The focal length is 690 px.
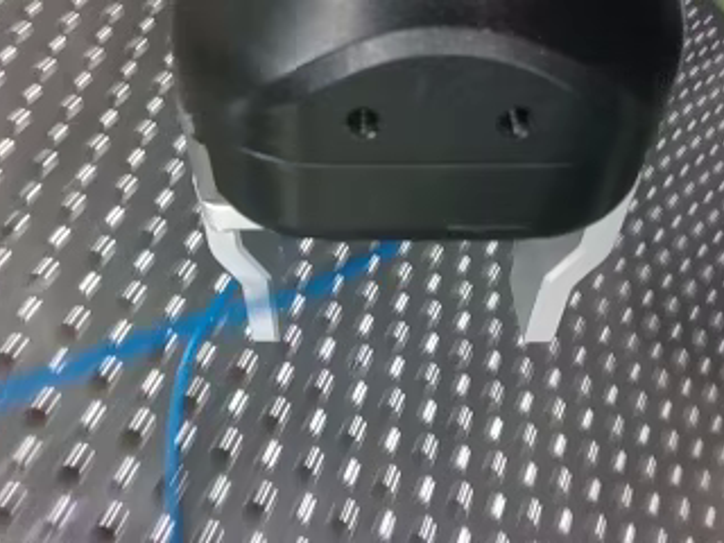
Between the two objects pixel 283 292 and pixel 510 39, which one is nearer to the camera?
pixel 510 39

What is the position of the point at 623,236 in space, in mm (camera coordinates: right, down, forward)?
(132, -18, 352)

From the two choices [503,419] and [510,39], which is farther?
[503,419]

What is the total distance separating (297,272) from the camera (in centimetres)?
26.4

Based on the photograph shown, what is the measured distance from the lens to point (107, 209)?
0.810 ft

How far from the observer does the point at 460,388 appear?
0.875 ft

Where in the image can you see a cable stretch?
(202, 331)

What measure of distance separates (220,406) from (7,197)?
102 mm

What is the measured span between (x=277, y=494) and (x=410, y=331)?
0.279 feet

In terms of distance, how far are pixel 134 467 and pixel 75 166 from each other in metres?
0.11

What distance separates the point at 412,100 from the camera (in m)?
0.07

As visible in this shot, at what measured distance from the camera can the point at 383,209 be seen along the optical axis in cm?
8.9

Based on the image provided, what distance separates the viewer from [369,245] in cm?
28.5

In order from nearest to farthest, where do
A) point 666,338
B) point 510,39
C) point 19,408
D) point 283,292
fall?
point 510,39 < point 19,408 < point 283,292 < point 666,338

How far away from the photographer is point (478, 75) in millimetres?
73

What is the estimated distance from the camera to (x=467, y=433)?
0.844ft

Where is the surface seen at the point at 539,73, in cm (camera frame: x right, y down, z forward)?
(1.9, -2.1, 7.3)

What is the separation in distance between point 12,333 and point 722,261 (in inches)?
13.57
